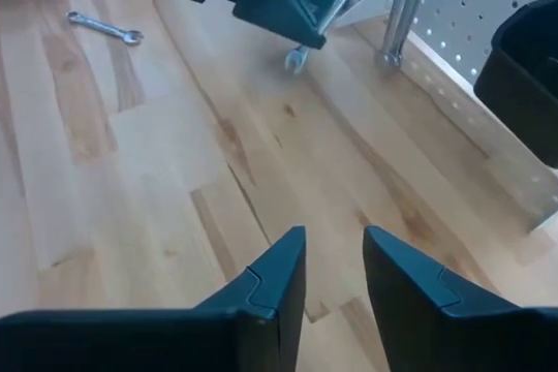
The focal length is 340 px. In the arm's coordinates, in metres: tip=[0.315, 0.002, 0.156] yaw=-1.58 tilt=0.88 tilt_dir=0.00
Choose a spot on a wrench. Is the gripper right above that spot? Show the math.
Wrench: pixel (132, 36)
Going straight down, the gripper lands at: (332, 320)
Offset right in the picture ≈ -0.242 m
Offset up in the picture ≈ 0.324 m
Picture right, in the arm's axes = (cos(yaw), sin(yaw)) = (cos(-1.58), sin(-1.58)) = (-0.009, -1.000)
Picture up, in the arm's axes = (-sin(yaw), cos(yaw)) = (1.000, -0.009)
Move = offset right × picture right + offset up × picture up = -0.242 × (-0.009, -1.000) + 0.324 × (1.000, -0.009) = (0.326, 0.239) m
New position = tip + move = (0.315, 0.002) + (0.326, 0.239) = (0.641, 0.241) m
Length of the move = √(0.326² + 0.239²) = 0.404 m
Lined up (within 0.02 m)? 0.404 ≥ 0.02, so no
